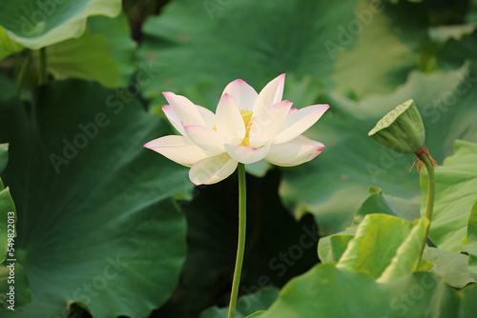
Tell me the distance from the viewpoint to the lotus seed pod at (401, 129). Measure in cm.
91.1 cm
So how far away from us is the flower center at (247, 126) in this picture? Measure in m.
0.981 m
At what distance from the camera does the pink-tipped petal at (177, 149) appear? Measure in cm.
94.1 cm
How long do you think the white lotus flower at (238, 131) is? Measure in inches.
9.0 in
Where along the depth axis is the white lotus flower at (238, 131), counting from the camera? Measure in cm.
94.4 cm
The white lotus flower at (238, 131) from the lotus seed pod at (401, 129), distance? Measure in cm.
19.8 cm
